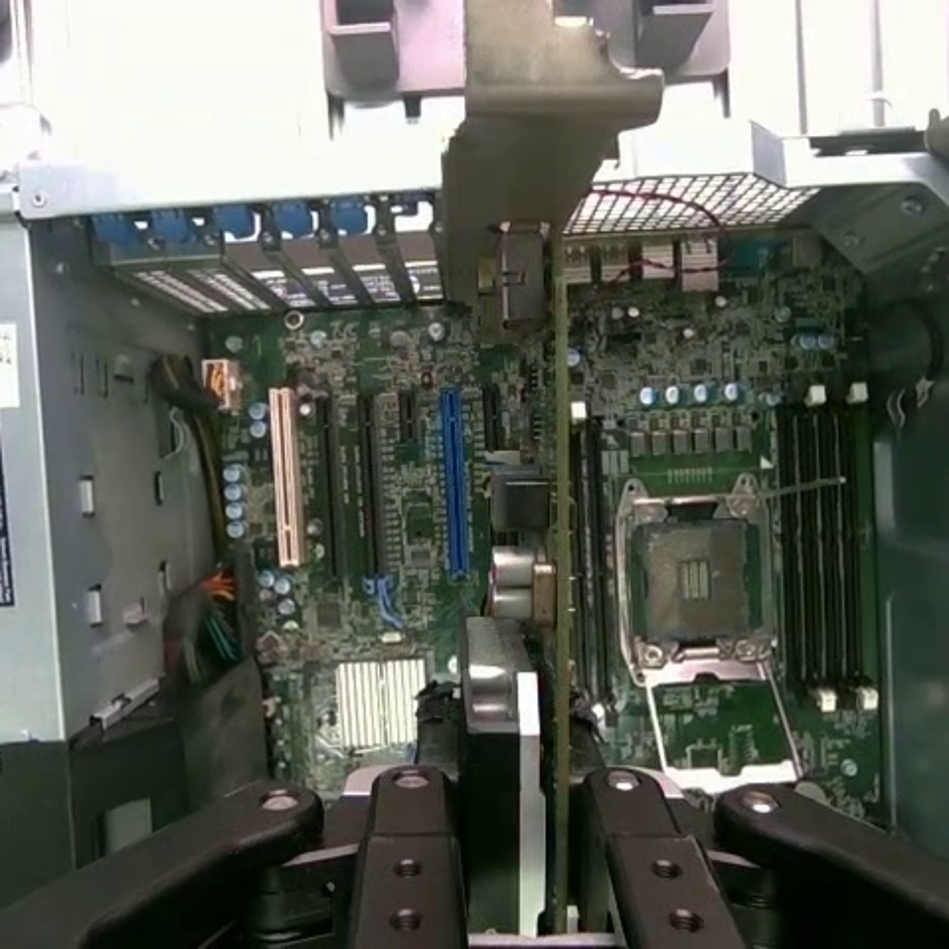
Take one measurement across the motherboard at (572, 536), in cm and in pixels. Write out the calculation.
Actual span ≈ 31.5 cm
Opposite edges: (234, 550), (870, 525)
Apparent span = sqrt((870 - 234)^2 + (550 - 525)^2) = 636 px
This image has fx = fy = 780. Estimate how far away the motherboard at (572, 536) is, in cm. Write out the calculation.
Distance = focal length * actual span / apparent span = 780 * 31.5 / 636 = 38.6 cm
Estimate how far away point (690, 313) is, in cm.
38.2
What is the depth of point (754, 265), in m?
0.38
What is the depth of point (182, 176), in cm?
23.5
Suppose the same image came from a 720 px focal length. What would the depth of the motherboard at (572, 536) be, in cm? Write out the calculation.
Distance = focal length * actual span / apparent span = 720 * 31.5 / 636 = 35.7 cm
